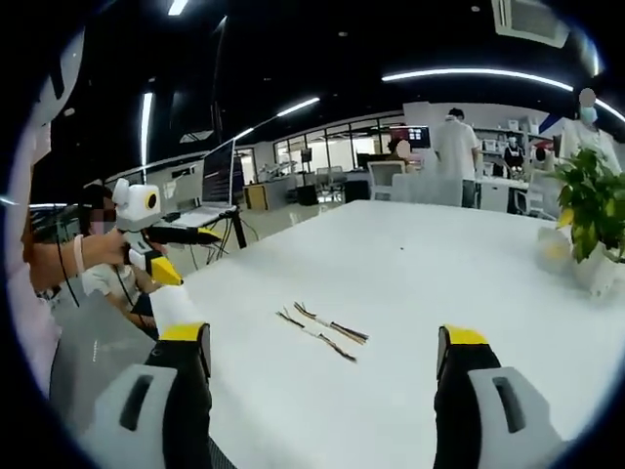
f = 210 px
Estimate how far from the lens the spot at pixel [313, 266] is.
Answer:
Approximately 525 mm.
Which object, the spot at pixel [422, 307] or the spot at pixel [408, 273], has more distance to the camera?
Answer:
The spot at pixel [408, 273] is further.
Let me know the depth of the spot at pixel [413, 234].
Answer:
The spot at pixel [413, 234] sits about 638 mm away.
